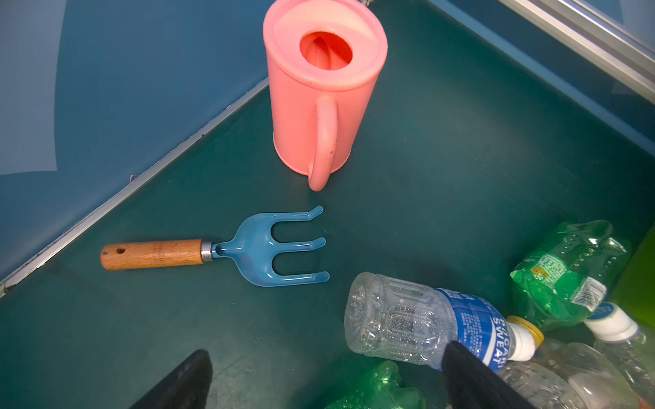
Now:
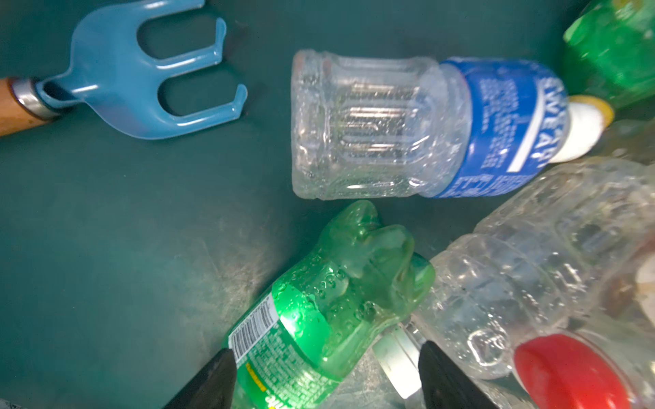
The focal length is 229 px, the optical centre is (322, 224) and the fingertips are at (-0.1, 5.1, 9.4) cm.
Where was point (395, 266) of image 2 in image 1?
out of view
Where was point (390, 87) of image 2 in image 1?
[415, 307]
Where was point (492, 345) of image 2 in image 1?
out of view
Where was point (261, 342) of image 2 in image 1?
out of view
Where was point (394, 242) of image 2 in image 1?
[412, 400]
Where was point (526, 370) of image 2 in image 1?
out of view
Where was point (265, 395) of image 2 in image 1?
out of view
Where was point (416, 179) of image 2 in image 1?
[426, 356]
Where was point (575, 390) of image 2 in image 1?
out of view
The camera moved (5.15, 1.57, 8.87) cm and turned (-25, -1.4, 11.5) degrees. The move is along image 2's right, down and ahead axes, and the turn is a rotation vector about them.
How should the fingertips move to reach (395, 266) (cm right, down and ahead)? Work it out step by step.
Same point in image 1: out of view, so can't triangulate
Depth by eye ≈ 10.5 cm
Right of the camera ≈ 3.4 cm
Down from the camera ≈ 1.7 cm
From the fingertips = (right, down, depth) - fingertips = (3.4, 1.7, 10.5) - (-0.1, 5.1, 9.4) = (3.5, -3.4, 1.1) cm
Between the fingers? no
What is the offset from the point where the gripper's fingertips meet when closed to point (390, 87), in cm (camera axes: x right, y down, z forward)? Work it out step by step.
Same point in image 1: (415, 307)
Lens distortion: small, but non-square pixels can throw off triangulation
Depth by eye ≈ 9.4 cm
Right of the camera ≈ 2.8 cm
Down from the camera ≈ -5.3 cm
From the fingertips = (right, down, depth) - fingertips = (2.8, -5.3, 9.4) - (-0.1, 5.1, 9.4) = (2.9, -10.4, 0.0) cm
Between the fingers? no
